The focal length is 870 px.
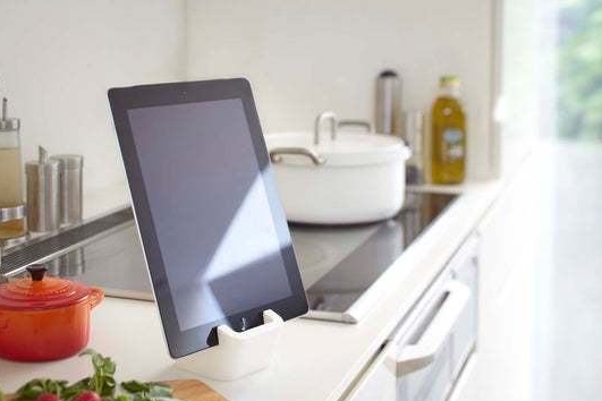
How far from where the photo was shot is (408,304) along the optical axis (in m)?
1.21

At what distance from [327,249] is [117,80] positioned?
2.45 feet

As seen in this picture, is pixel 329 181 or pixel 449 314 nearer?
pixel 449 314

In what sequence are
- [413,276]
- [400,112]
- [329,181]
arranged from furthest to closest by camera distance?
[400,112] → [329,181] → [413,276]

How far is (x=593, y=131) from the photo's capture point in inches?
179

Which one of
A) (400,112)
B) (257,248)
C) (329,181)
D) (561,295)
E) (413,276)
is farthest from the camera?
(561,295)

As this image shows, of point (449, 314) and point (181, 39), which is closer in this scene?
point (449, 314)

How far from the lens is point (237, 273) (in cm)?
96

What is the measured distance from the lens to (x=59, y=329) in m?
0.95

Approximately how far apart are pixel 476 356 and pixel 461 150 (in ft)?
1.62

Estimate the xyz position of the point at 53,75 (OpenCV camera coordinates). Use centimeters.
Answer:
(-50, -25, 174)

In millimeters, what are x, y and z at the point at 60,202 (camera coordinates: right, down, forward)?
(-441, 3, 1586)

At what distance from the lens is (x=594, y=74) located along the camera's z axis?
4.63m

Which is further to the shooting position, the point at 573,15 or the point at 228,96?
the point at 573,15

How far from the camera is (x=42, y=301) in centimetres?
94

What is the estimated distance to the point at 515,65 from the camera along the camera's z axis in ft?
7.64

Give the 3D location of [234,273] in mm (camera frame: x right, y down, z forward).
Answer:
(-74, 81, 955)

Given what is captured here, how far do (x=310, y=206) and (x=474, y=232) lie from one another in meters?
0.35

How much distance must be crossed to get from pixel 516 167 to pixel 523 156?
21 cm

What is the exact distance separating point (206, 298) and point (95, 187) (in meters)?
1.11

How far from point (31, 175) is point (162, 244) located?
2.32 feet

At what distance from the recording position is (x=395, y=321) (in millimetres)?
1140

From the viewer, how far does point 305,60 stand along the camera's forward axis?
2.24 meters
